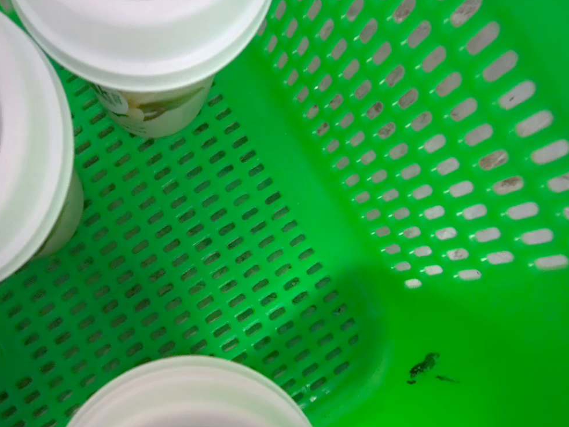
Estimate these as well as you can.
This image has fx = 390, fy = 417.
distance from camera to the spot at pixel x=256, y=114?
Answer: About 17.3 centimeters.
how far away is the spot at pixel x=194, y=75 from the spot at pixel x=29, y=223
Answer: Roughly 5.3 centimeters in a straight line.
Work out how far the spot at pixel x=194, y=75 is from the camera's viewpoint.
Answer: 9.9 centimeters or so.
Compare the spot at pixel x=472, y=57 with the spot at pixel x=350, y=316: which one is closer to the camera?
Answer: The spot at pixel x=472, y=57 is closest.
